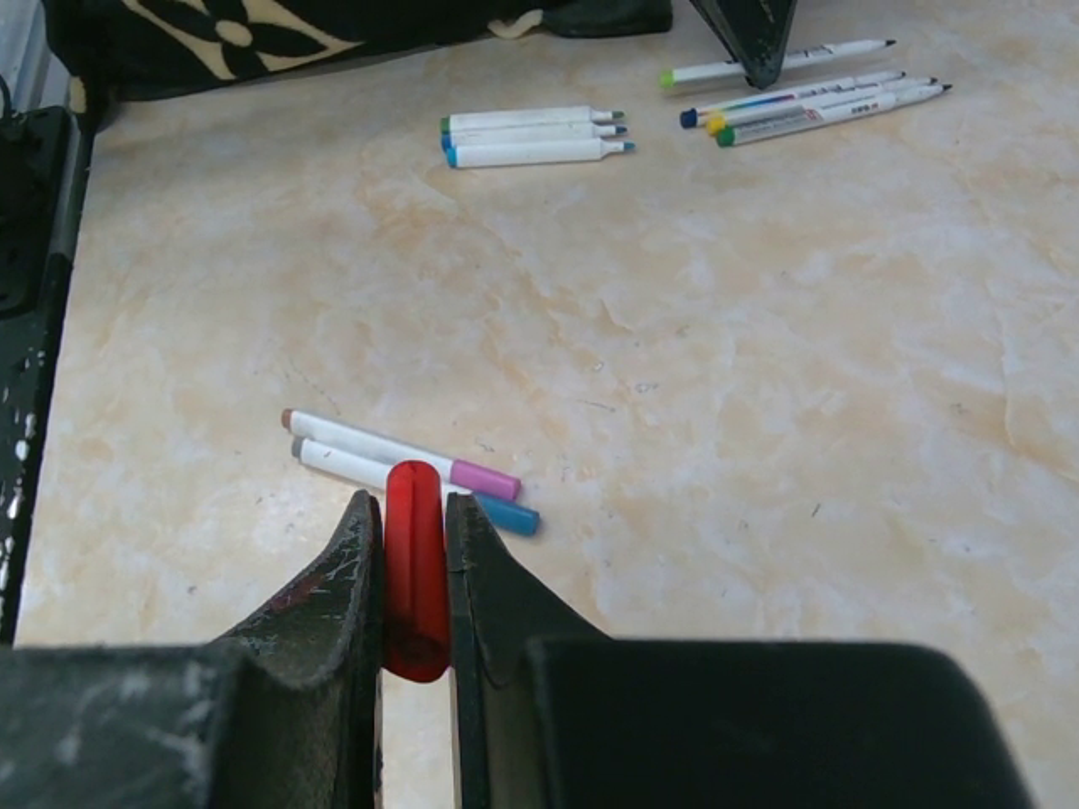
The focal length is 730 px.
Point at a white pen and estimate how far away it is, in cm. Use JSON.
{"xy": [882, 101], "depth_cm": 41.2}
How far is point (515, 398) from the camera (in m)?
0.36
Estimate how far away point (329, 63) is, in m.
0.52
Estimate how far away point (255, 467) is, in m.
0.36
